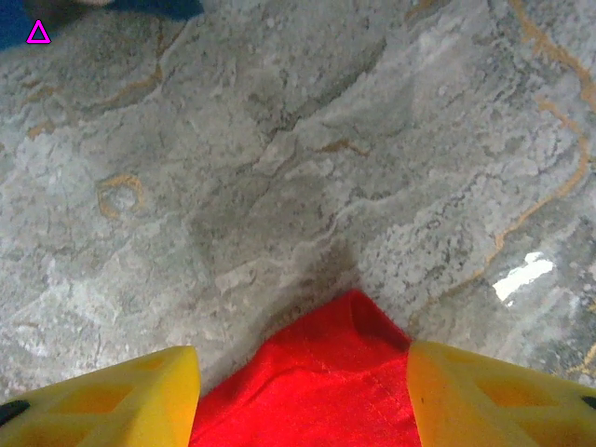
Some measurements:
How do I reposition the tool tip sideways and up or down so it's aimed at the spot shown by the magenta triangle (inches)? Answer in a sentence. Pointing the fingers straight at the spot shown by the magenta triangle calls for a shift of 2 in left and 3 in up.
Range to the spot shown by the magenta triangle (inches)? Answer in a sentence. Along the camera's viewing axis, the spot shown by the magenta triangle is 3 in out.
